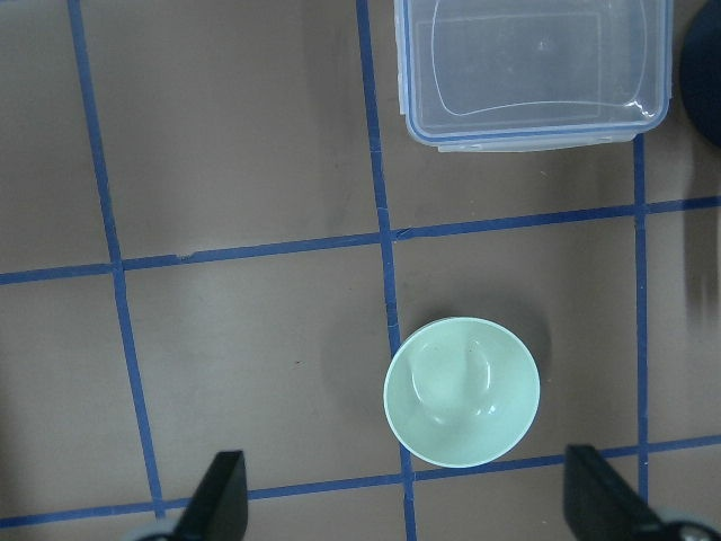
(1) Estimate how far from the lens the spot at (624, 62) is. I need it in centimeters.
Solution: 39.4 centimeters
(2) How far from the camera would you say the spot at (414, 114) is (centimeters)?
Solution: 39.0 centimeters
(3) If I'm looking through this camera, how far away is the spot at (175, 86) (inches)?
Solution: 17.8 inches
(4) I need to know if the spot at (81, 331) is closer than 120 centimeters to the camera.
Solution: Yes
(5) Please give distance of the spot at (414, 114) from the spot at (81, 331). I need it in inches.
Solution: 14.0 inches
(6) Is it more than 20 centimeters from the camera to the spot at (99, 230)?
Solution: Yes
